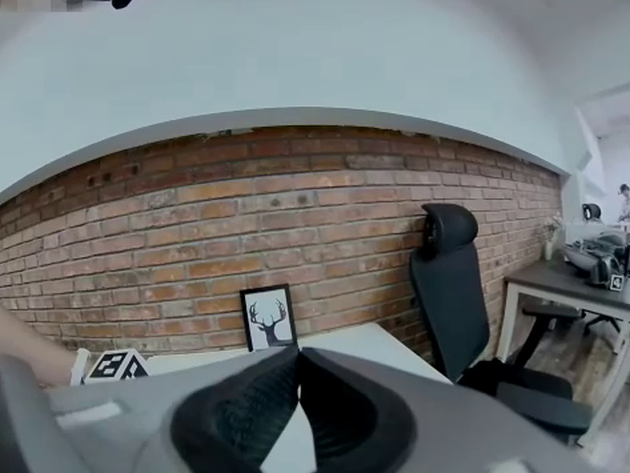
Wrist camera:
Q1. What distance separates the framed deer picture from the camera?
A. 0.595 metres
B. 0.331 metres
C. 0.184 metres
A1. A.

